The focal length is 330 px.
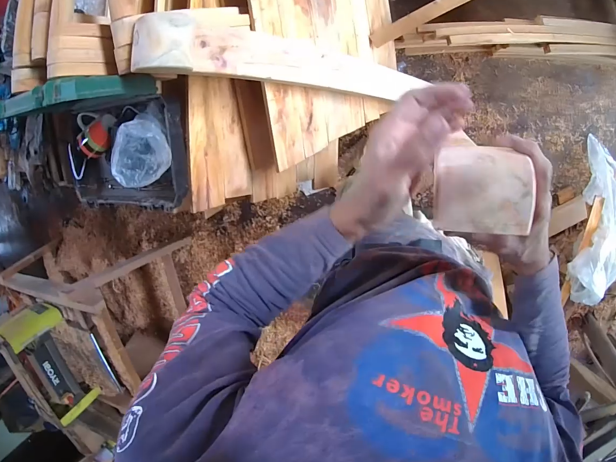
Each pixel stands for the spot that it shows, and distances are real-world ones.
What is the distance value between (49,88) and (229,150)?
46.3 cm

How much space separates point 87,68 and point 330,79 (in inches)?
21.57

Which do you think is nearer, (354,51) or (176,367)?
(176,367)

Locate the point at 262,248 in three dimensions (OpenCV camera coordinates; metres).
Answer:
(-0.048, 0.019, 0.344)

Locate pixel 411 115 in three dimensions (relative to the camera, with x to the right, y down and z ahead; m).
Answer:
(0.090, -0.098, 0.259)

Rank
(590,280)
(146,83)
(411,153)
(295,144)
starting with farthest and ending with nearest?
(590,280) → (295,144) → (146,83) → (411,153)

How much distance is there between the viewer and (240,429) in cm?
18.1

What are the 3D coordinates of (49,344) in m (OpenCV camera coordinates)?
(-1.189, 0.569, 1.115)

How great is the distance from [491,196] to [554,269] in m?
0.161

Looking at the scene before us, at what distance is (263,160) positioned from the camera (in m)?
0.864

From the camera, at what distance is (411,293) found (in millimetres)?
333

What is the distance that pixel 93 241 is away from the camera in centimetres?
190.1

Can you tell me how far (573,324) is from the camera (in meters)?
1.331

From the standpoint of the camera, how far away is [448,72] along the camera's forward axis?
1.145 metres

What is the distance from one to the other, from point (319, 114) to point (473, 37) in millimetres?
554

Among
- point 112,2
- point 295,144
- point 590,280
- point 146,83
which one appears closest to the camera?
point 112,2

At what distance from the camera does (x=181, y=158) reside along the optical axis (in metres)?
0.672

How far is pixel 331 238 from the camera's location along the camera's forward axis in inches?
12.72

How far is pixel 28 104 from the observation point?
36.5 cm

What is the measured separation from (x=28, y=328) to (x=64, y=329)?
0.193 meters

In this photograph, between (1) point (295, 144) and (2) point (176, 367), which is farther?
(1) point (295, 144)

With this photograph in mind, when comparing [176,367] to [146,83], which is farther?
[146,83]

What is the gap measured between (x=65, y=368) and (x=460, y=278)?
5.614ft
